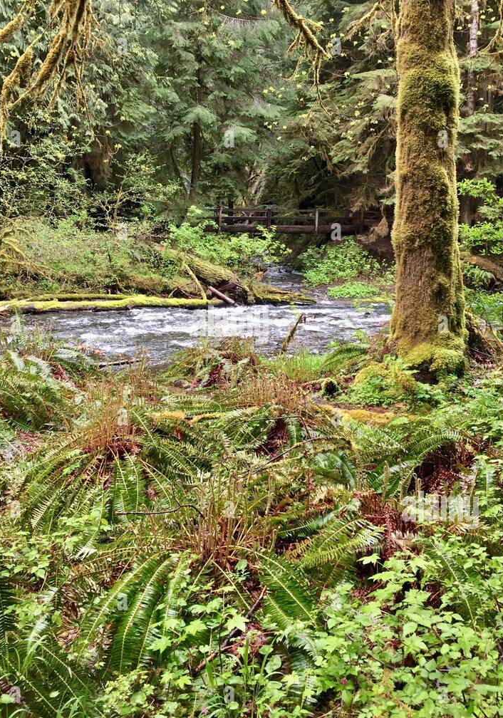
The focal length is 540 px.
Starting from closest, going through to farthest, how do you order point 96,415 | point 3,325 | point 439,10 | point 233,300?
1. point 96,415
2. point 439,10
3. point 3,325
4. point 233,300

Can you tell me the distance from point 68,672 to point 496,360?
5.18 m

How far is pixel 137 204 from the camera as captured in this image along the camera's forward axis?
1946cm

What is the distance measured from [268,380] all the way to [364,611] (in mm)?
3231

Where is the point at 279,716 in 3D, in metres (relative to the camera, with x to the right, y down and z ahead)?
(0.10, 1.26, 1.90)

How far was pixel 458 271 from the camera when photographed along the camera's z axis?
5.68 meters

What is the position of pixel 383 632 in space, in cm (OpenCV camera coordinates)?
(50, 103, 205)

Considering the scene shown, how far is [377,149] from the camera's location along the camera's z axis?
1854cm

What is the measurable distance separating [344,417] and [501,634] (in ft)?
7.62

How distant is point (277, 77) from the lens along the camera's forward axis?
2292cm

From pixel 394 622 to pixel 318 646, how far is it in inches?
13.5

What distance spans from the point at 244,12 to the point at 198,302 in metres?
14.4

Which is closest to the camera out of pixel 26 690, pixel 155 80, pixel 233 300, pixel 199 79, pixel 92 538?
pixel 26 690

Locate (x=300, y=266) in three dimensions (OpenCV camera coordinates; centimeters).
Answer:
(200, -381, 2216)

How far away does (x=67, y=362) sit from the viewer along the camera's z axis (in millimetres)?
6376

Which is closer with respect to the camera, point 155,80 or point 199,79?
point 155,80

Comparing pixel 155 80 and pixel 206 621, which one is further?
pixel 155 80

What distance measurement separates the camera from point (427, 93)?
17.9 feet

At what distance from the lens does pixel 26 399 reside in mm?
4877

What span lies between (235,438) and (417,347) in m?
2.30

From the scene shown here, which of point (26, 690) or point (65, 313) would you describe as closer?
point (26, 690)

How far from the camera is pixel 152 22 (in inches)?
707

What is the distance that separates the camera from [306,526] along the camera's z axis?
305 cm
